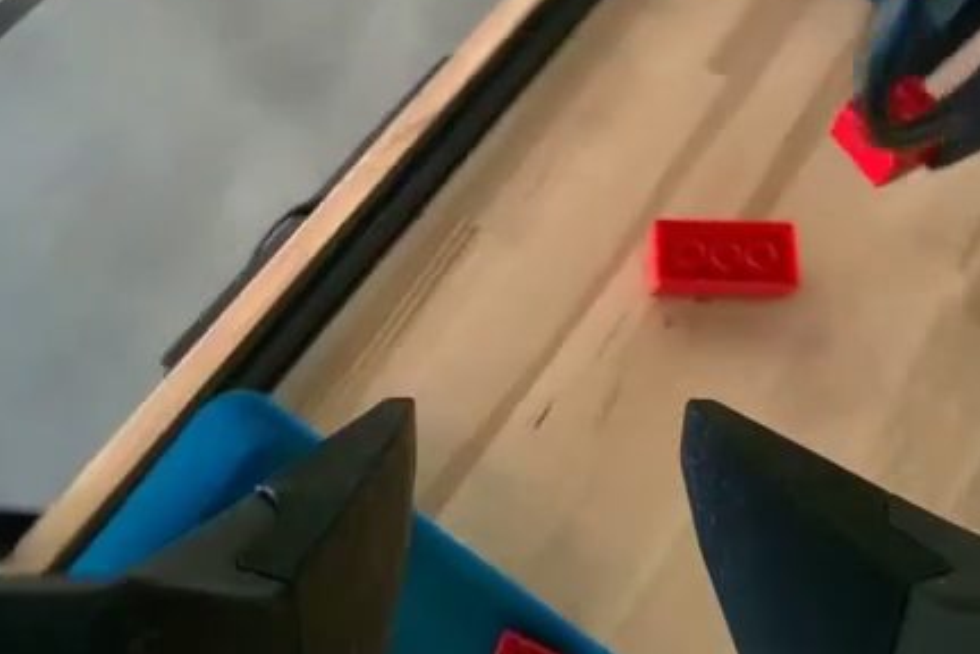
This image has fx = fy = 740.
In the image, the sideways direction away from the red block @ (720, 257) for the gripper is left.
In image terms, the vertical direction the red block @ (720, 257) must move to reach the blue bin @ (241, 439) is down.
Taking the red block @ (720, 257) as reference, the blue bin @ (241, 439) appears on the left side in the photo.
